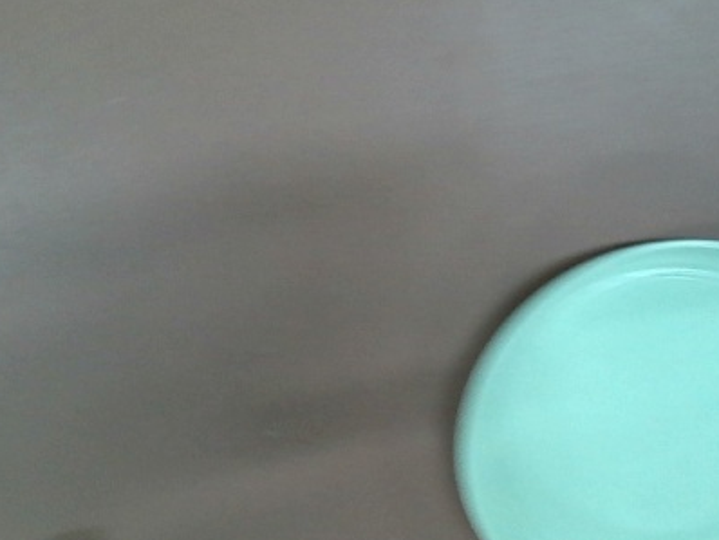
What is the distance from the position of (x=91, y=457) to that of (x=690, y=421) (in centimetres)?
30.5

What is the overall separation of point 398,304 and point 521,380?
7.0cm

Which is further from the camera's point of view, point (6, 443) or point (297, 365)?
point (6, 443)

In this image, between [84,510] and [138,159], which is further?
[84,510]

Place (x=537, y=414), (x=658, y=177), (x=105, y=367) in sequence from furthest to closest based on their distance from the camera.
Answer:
(x=105, y=367) > (x=537, y=414) > (x=658, y=177)

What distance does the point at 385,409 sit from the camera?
1.139ft

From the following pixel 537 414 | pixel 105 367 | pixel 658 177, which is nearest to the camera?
pixel 658 177

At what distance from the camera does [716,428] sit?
12.88 inches

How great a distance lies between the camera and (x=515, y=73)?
0.308 m

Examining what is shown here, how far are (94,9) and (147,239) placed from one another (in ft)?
0.334

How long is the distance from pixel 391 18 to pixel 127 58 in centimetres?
11.8

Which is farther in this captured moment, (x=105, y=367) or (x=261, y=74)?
(x=105, y=367)

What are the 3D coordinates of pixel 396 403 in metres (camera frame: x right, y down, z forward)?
(0.019, 0.067, 0.346)

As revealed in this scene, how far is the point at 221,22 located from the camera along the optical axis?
0.317 metres

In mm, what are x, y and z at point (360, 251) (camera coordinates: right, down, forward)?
(1, -8, 332)

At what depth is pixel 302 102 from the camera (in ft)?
1.051

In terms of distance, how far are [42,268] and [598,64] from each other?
10.84 inches

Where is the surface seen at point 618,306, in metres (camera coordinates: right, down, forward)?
(0.122, 0.017, 0.318)

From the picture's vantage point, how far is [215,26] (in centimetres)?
31.8

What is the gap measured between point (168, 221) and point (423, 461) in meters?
0.171

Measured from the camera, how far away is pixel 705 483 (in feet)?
1.093

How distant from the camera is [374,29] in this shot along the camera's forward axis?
1.019 feet

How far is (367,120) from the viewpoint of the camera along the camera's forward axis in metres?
0.319
